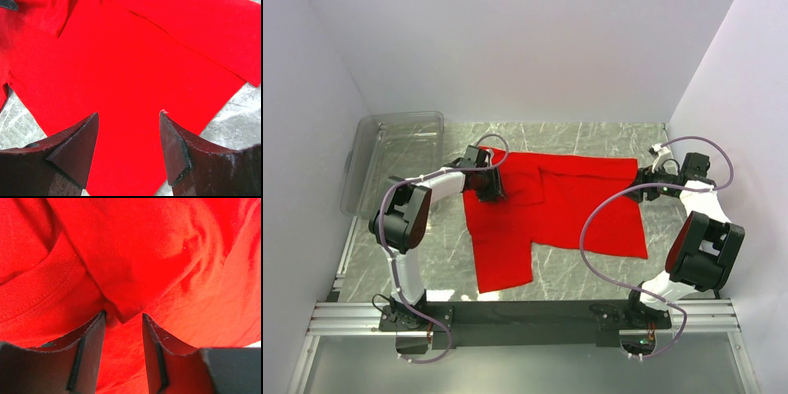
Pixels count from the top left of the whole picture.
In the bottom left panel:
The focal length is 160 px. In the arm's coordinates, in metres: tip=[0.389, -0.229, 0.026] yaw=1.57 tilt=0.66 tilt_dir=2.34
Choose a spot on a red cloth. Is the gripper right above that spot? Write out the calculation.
Red cloth: pixel (163, 246)
Where the gripper would land: (123, 316)
Gap right in the picture ≈ 0.042 m
Gap up in the picture ≈ 0.059 m
Picture right, in the arm's axes = (cos(yaw), sin(yaw)) = (cos(1.57), sin(1.57)) = (0.001, 1.000)
Picture up, in the arm's axes = (-sin(yaw), cos(yaw)) = (-1.000, 0.001)
Move = gap right × picture right + gap up × picture up = 0.042 × (0.001, 1.000) + 0.059 × (-1.000, 0.001) = (-0.059, 0.042) m
New position = tip + move = (0.389, -0.229) + (-0.059, 0.042) = (0.330, -0.187) m
Distance to move = √((-0.059)² + 0.042²) = 0.072 m
Lined up (within 0.02 m)? 0.072 ≥ 0.02, so no
